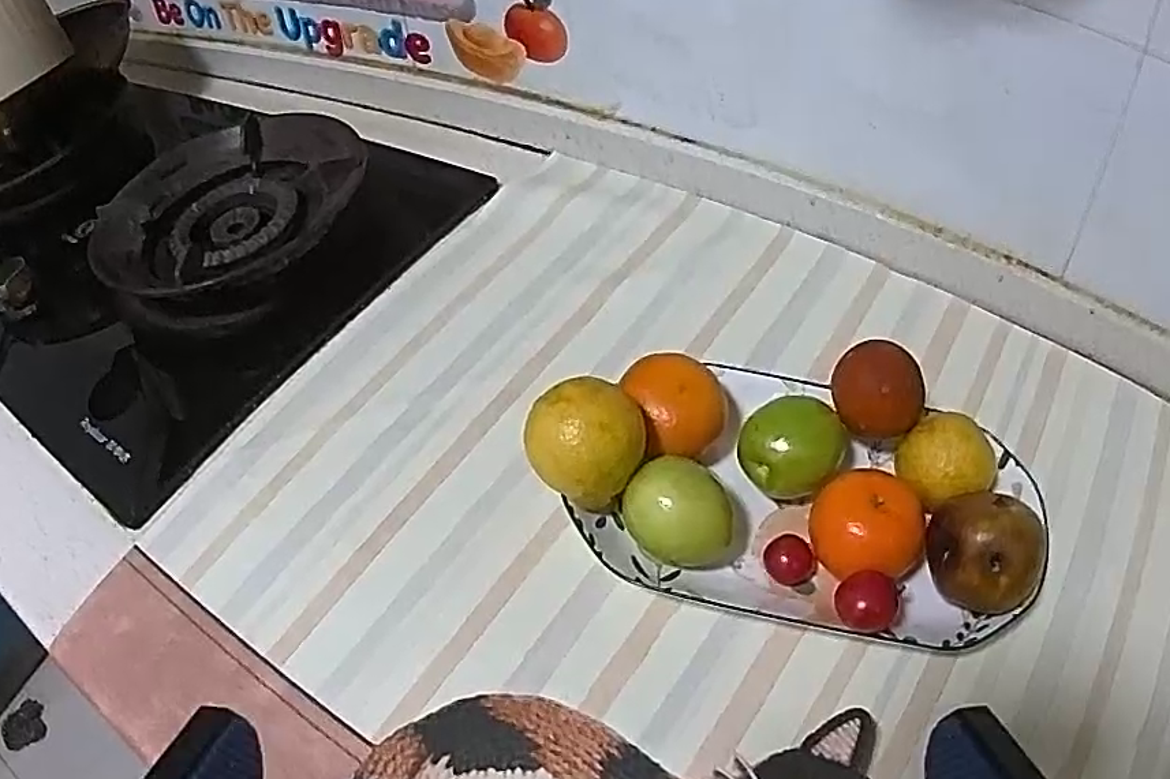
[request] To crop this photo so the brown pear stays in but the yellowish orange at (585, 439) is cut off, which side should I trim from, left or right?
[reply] left
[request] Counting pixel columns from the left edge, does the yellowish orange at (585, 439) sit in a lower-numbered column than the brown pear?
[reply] yes
